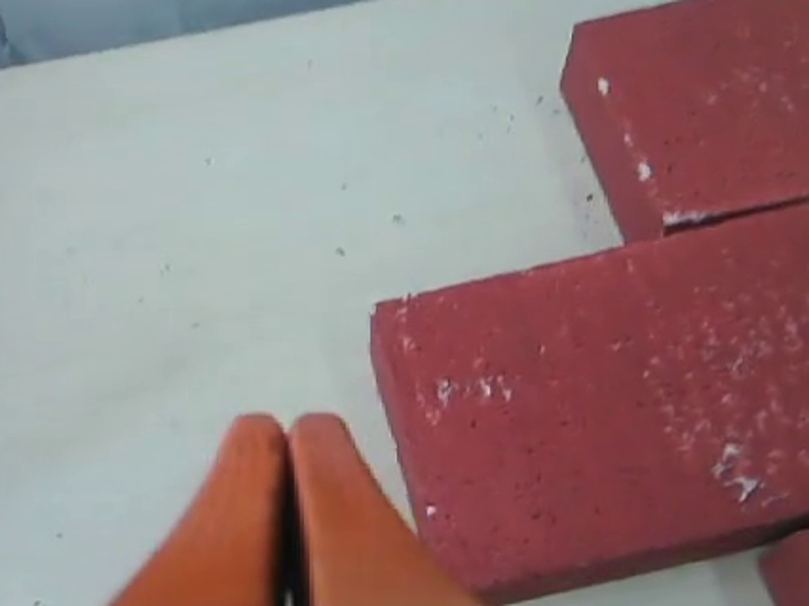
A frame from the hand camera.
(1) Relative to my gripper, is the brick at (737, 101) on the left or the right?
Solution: right
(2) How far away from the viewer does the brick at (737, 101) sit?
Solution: 43.4 cm
